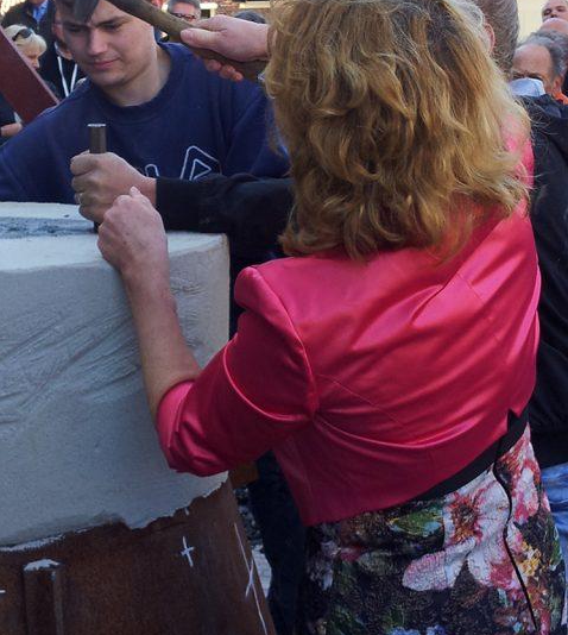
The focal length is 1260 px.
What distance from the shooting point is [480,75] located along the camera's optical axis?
1.70 m

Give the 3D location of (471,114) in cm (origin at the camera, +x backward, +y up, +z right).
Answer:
(-169, 27, 25)

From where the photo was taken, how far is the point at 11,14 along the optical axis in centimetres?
767

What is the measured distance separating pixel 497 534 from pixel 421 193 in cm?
51

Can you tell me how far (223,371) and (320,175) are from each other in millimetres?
291

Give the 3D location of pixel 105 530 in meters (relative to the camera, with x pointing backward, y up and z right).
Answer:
(-2.04, -0.34, -0.29)

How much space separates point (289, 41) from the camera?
167cm

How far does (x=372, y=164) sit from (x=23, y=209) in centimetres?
131

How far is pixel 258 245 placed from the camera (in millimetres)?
2360

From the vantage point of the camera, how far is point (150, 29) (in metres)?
2.67

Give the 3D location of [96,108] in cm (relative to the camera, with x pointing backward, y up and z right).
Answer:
(-270, 45, -41)

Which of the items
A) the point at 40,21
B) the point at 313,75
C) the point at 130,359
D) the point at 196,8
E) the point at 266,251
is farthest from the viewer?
the point at 196,8

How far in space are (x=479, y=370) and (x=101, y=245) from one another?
0.63 metres

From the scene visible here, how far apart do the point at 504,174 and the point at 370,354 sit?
0.33 meters

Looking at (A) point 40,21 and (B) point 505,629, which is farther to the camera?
(A) point 40,21

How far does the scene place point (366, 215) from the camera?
164 cm

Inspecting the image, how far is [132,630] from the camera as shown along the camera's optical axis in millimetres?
2050

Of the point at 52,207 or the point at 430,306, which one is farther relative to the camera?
the point at 52,207

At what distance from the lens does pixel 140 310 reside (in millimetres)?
1938

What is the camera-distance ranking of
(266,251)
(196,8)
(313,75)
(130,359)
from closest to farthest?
(313,75) → (130,359) → (266,251) → (196,8)

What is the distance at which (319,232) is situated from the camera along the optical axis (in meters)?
1.67

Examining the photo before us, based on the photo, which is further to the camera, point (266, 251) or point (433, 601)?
point (266, 251)

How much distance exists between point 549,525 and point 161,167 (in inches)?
44.6
